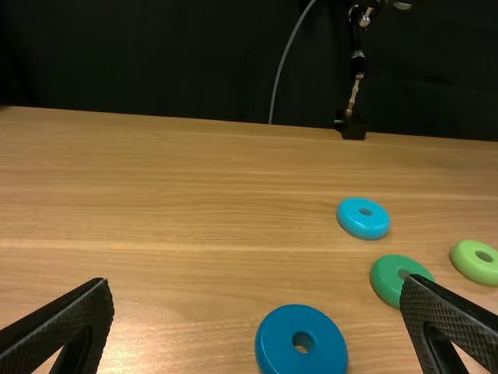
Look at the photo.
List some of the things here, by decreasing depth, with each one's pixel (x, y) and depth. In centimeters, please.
1. light blue ring: [362, 218], 34.7 cm
2. green ring: [478, 261], 30.6 cm
3. green ring: [387, 281], 27.0 cm
4. dark blue ring: [292, 339], 21.4 cm

